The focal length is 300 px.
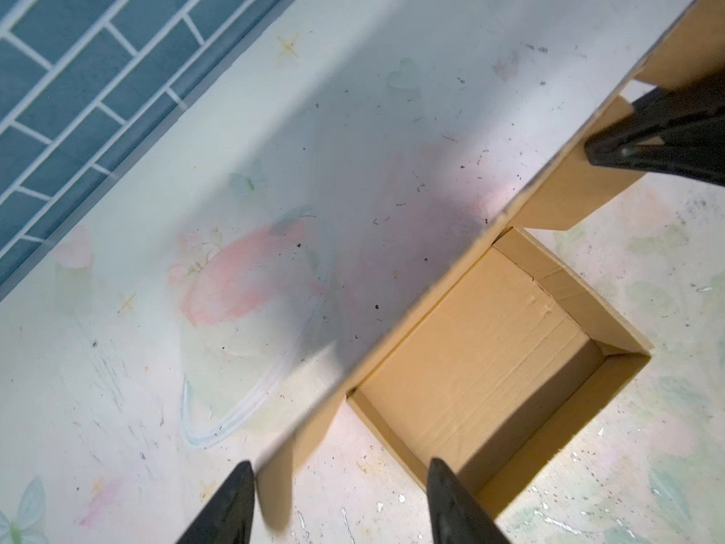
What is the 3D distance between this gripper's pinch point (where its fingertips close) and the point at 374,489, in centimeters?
25.2

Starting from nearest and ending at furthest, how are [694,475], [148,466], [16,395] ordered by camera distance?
[694,475]
[148,466]
[16,395]

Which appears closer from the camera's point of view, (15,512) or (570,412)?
(570,412)

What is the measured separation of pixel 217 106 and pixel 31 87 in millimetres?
162

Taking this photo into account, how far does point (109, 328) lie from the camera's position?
0.334m

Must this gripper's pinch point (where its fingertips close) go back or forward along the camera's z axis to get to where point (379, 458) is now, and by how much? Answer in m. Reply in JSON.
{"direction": "forward", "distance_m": 0.208}

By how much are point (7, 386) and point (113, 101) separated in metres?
0.349

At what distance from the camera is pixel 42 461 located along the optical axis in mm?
319

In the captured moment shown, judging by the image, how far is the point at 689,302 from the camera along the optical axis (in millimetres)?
301

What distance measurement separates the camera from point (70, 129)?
31.6 cm

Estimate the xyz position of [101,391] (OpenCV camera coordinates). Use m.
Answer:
(-0.308, 0.131, 0.325)

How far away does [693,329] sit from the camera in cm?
29.8

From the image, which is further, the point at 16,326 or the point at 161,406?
the point at 16,326

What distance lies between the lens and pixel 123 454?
31.4cm

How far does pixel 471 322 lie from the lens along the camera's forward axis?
11.99 inches

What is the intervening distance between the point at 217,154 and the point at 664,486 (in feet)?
1.769

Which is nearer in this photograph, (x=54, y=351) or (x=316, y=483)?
(x=316, y=483)

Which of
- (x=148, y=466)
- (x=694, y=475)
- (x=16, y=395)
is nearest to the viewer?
(x=694, y=475)

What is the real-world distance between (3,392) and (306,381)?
0.389 m

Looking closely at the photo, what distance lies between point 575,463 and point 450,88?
0.364 meters

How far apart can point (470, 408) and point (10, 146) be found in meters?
0.511

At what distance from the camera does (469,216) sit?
323mm

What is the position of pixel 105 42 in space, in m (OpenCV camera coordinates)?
(-0.245, -0.203, 0.288)

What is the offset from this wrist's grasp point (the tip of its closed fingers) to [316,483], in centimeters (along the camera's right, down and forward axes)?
(-3.9, 14.6, 20.9)

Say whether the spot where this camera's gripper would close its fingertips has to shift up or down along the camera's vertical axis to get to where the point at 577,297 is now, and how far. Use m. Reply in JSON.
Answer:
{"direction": "up", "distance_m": 0.036}

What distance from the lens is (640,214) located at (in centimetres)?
31.4

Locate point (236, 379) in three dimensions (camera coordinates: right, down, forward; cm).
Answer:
(-13.9, 11.1, 31.7)
